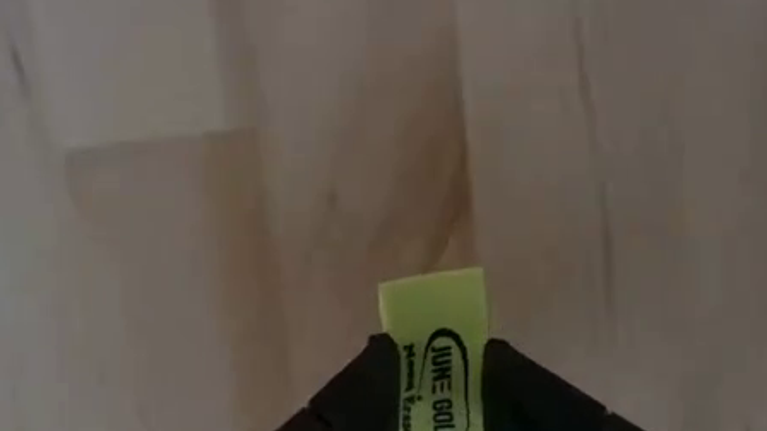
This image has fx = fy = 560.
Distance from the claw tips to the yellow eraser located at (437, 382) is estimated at 0.004 metres.
